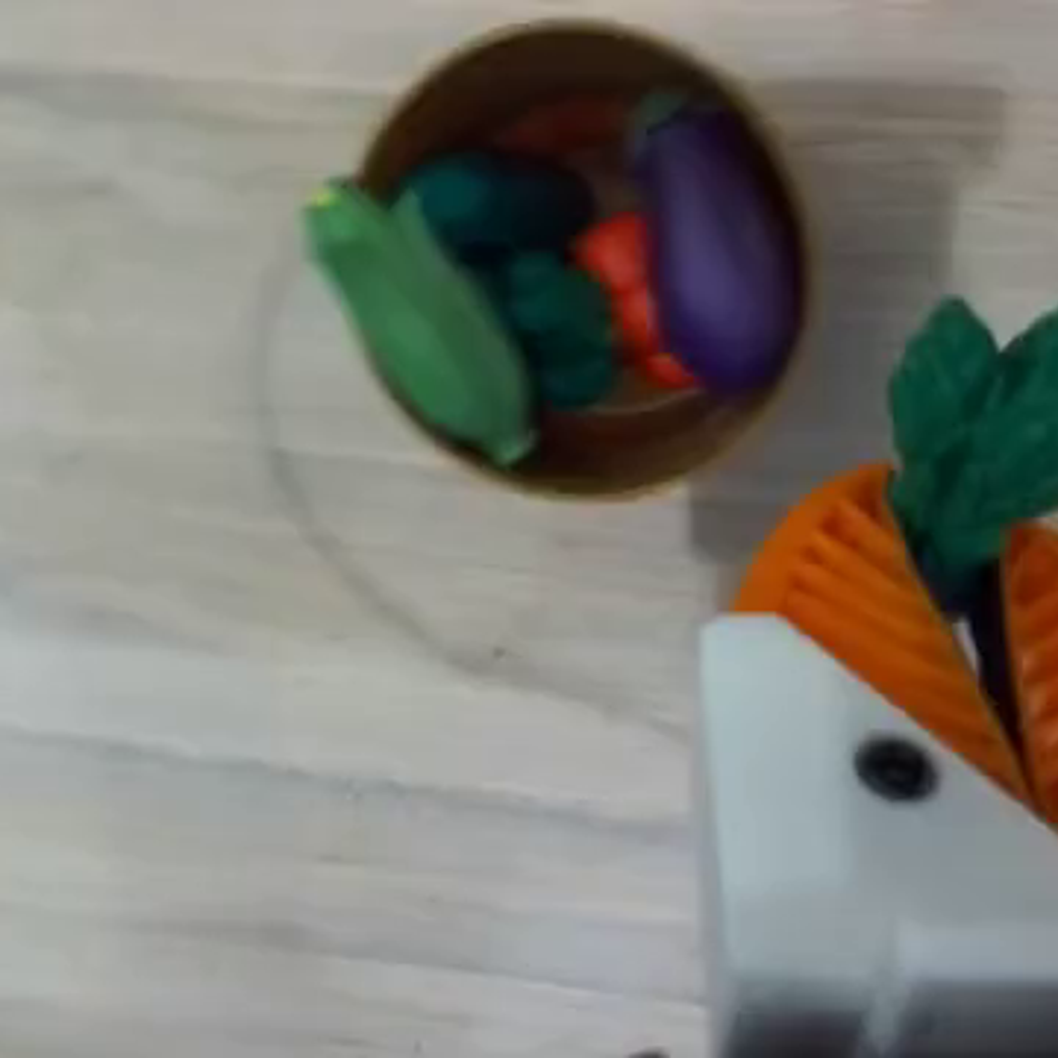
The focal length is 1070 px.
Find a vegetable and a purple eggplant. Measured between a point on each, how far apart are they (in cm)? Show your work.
Vegetable: pixel (451, 368), depth ~ 31.9 cm
Purple eggplant: pixel (724, 268), depth ~ 32.7 cm
Gap in the image plane ~ 8.8 cm
Depth gap = 32.7 - 31.9 = 0.8 cm
Straight-line distance = sqrt(gap in the image plane**2 + depth gap**2) = sqrt(8.8**2 + 0.8**2) = 8.8 cm
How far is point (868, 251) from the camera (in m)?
0.413
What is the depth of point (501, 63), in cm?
35.1
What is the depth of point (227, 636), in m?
0.446
